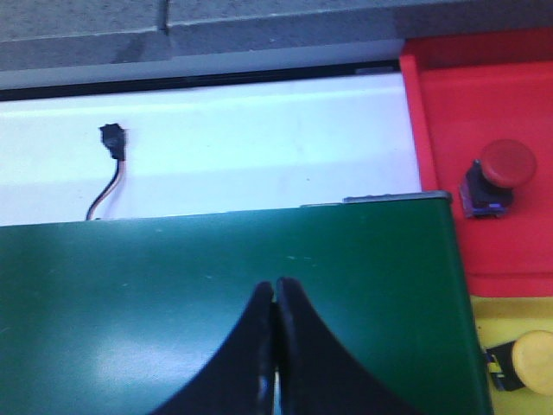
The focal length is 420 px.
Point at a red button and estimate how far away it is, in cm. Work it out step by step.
Position in the image: (505, 164)
Endpoints: (504, 187), (512, 139)
Apparent size = √((512 − 504)² + (187 − 139)²) = 49 px
Physical size ≈ 3.6 cm
Distance from the camera = focal length × physical size ÷ apparent size = 420 × 3.6 ÷ 49 = 30.9 cm
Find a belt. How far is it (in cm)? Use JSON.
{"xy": [130, 284], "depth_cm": 31.2}
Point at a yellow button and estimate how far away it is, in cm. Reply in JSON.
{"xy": [532, 360], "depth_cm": 25.5}
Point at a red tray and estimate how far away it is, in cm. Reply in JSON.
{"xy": [441, 111], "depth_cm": 41.3}
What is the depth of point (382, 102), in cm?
42.8
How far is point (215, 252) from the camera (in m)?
0.314
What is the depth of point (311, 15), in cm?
36.2
